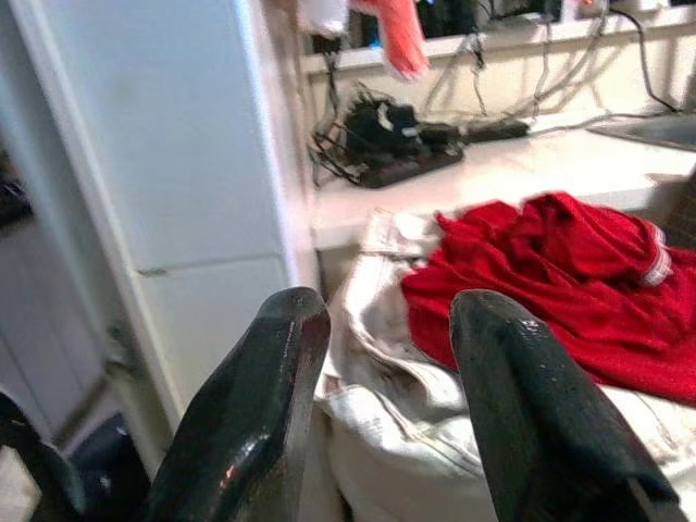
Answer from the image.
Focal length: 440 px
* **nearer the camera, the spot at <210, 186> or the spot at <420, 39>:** the spot at <210, 186>
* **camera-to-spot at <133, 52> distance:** 11 in
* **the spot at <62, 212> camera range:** 12 in
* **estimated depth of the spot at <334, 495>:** 18 in
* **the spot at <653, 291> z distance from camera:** 14 in
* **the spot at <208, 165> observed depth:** 13 in
